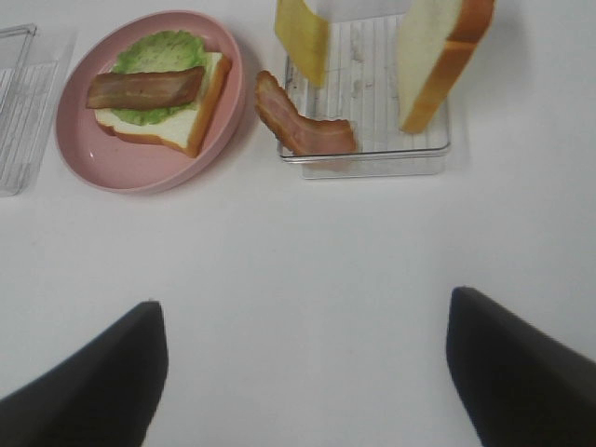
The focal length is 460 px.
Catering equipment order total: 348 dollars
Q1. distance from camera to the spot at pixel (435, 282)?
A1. 350 mm.

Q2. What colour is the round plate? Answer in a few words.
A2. Pink

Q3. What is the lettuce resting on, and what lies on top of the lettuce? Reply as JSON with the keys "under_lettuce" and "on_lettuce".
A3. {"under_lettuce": "bread slice", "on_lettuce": "bacon strip"}

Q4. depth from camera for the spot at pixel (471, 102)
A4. 401 mm.

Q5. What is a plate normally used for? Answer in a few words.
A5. Holding or serving food

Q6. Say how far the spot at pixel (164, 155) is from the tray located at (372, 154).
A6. 214 mm.

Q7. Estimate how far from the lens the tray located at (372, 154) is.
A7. 351 mm.

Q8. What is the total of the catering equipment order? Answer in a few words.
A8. 348 dollars

